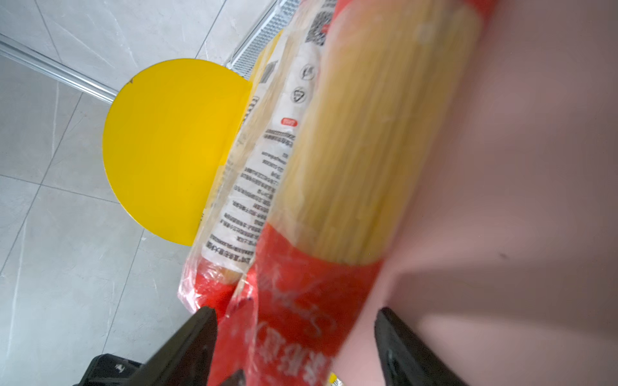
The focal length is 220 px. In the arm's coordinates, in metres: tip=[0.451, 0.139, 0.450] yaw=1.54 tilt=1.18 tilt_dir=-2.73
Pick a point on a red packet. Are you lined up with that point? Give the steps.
Red packet: at (351, 150)
Where the gripper would land, going straight down: (294, 316)
Offset right in the picture ≈ 0.043 m
Offset up in the picture ≈ 0.054 m
Picture right, in the arm's axes = (cos(yaw), sin(yaw)) = (cos(1.54), sin(1.54)) = (0.031, 1.000)
Picture up, in the arm's axes = (-sin(yaw), cos(yaw)) = (-1.000, 0.031)
Move = offset right · picture right + offset up · picture up = 0.043 · (0.031, 1.000) + 0.054 · (-1.000, 0.031) = (-0.053, 0.045) m
Goal = tip + move = (0.451, 0.139) + (-0.053, 0.045) = (0.398, 0.184) m
Distance to move = √((-0.053)² + 0.045²) = 0.070 m
Lined up (within 0.02 m)? 0.070 ≥ 0.02, so no
